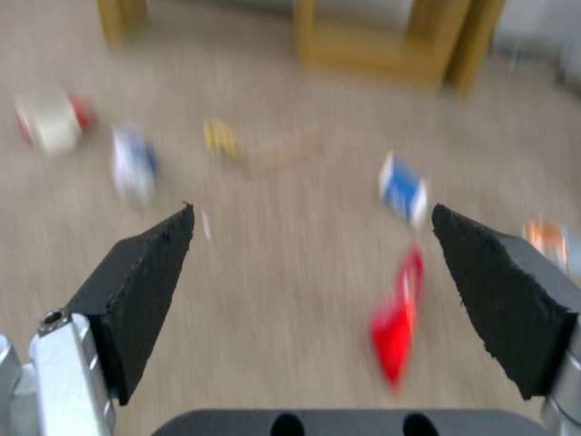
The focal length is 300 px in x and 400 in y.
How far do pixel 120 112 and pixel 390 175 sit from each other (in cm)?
67.9

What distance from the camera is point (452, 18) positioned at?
105.0cm

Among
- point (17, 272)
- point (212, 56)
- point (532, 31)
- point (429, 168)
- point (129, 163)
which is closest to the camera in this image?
point (17, 272)

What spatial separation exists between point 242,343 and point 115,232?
10.98 inches

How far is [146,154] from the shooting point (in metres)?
0.589

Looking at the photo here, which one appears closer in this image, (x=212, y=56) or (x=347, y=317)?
(x=347, y=317)

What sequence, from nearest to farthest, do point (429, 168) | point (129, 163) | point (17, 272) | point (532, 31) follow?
point (17, 272) < point (129, 163) < point (429, 168) < point (532, 31)

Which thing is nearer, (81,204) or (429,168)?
(81,204)

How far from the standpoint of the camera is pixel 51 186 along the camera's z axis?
55.8 centimetres

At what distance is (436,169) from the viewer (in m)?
0.794

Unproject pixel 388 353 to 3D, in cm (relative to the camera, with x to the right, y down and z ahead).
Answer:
(14.4, 14.7, 42.5)

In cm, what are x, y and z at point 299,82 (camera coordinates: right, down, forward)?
(3.2, -35.2, 100.5)

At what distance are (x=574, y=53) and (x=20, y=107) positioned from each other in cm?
222.5

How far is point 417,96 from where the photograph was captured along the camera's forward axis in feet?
3.555

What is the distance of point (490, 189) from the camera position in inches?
30.53

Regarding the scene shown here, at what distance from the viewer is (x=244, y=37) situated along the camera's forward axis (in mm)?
1188

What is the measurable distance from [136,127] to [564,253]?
0.975 m

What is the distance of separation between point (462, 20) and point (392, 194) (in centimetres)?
72.2

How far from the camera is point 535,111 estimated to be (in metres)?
1.183

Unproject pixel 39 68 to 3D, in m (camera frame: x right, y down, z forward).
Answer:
(-0.697, -0.315, 0.811)

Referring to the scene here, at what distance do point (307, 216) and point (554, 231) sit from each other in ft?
1.762

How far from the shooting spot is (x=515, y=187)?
80.3 centimetres

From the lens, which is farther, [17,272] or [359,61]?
[359,61]
